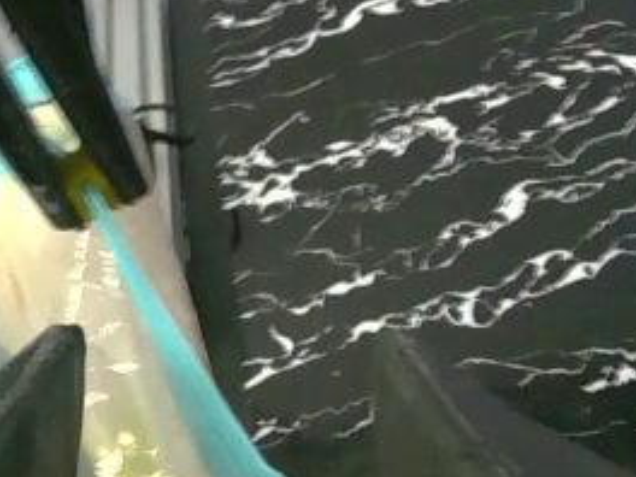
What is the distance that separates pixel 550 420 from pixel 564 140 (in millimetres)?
188

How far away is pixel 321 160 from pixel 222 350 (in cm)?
15.1

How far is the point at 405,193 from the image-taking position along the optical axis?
23.52 inches

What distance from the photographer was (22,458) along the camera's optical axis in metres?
0.10

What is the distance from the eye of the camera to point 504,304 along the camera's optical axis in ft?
1.74

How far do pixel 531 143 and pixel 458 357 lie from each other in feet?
0.52

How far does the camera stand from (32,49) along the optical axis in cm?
14.3

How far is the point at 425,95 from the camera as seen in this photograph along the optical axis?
2.120ft

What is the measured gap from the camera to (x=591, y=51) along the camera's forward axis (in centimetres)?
63.2

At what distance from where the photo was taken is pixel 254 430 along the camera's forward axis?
1.716 ft

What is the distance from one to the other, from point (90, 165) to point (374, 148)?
18.74 inches

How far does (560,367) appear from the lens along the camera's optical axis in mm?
500

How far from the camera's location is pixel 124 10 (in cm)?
80.1

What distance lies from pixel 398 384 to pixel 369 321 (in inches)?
16.67

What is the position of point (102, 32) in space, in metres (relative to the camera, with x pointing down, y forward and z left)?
(-0.176, 0.789, 0.184)

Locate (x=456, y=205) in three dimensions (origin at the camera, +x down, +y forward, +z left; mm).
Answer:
(-20, 581, -83)

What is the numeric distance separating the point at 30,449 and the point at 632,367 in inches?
17.08

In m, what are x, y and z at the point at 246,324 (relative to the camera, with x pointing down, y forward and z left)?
(0.051, 0.567, 0.043)
